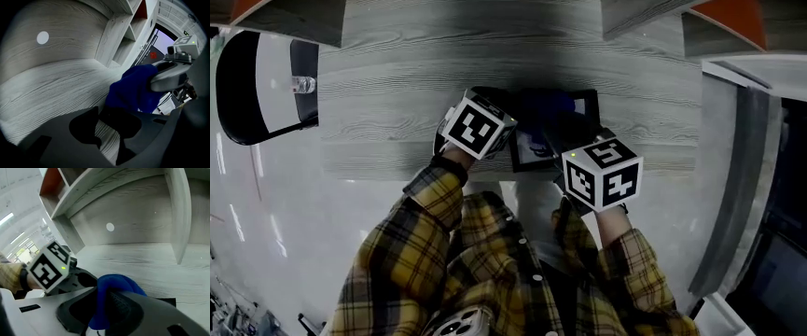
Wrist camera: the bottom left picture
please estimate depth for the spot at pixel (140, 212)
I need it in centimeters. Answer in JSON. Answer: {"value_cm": 23.9}
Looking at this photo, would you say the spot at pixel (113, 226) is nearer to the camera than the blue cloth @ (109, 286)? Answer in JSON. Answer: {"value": false}
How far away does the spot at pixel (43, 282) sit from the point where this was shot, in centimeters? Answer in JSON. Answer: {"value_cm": 8.4}
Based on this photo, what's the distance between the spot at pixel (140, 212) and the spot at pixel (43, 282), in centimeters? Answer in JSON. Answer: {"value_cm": 36.6}
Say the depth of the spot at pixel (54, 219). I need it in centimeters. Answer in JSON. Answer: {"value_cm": 37.5}
